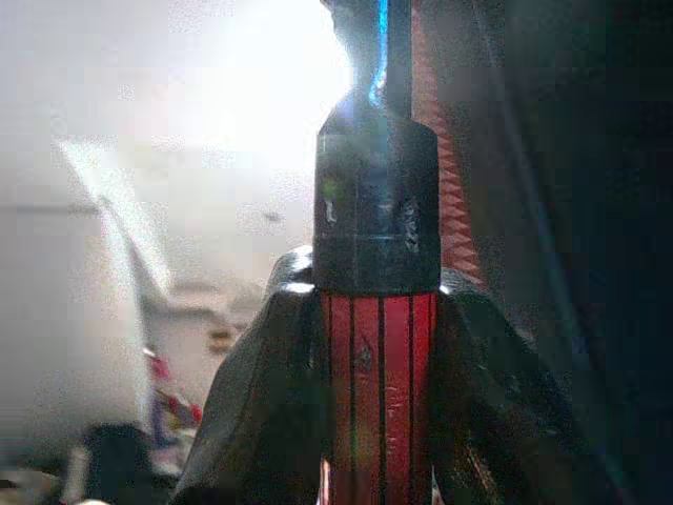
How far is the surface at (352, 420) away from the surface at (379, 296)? Approximately 2 centimetres
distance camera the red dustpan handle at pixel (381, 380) Approximately 7 centimetres
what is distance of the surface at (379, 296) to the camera Approximately 7 centimetres
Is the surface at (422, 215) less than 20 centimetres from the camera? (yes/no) Yes
